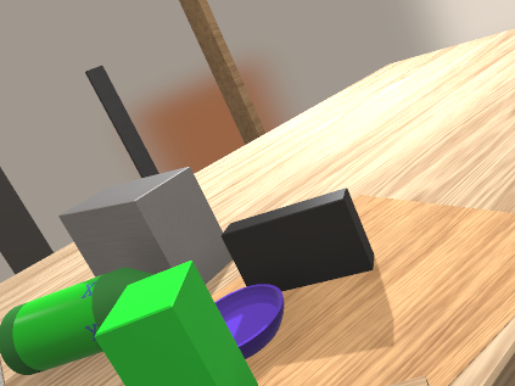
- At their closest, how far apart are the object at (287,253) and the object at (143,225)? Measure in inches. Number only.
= 2.7
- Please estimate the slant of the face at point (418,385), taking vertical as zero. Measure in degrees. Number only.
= 90
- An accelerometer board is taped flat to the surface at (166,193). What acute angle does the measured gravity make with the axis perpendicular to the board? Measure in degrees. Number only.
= 90
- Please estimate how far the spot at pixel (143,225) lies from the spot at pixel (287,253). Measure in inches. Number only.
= 5.4
